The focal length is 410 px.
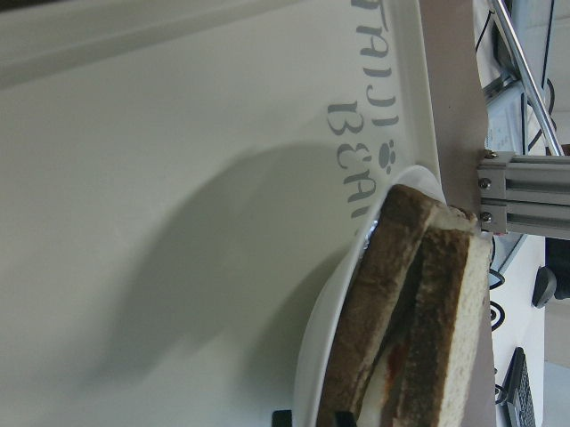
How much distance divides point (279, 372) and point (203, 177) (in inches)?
4.04

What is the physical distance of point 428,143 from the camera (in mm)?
268

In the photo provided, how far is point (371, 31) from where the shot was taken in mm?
221

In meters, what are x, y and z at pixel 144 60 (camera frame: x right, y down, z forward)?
(-0.045, -0.050, 0.131)

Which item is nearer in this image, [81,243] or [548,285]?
[81,243]

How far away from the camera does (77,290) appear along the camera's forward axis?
0.12m

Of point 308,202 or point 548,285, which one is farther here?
point 548,285

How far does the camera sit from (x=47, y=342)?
0.391ft

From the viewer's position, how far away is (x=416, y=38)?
0.784 feet

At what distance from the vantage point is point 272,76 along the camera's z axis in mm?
173

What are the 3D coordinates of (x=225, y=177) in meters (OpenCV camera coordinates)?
(-0.023, -0.015, 0.161)

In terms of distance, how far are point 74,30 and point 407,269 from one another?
137mm

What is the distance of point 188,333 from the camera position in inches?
6.13

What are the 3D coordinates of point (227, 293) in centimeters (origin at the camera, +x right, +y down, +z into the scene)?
(-2.3, 3.1, 16.8)

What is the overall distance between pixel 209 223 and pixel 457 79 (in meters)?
0.24

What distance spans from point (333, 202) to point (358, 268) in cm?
5.6

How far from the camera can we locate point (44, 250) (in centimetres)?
11.6

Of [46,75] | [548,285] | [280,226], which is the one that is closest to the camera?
[46,75]

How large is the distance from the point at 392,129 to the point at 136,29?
16.2 cm

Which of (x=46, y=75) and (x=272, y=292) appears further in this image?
(x=272, y=292)

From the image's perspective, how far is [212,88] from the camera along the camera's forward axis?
0.497ft

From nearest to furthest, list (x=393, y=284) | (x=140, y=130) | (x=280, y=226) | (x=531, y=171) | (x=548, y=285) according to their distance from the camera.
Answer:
(x=140, y=130), (x=393, y=284), (x=280, y=226), (x=531, y=171), (x=548, y=285)
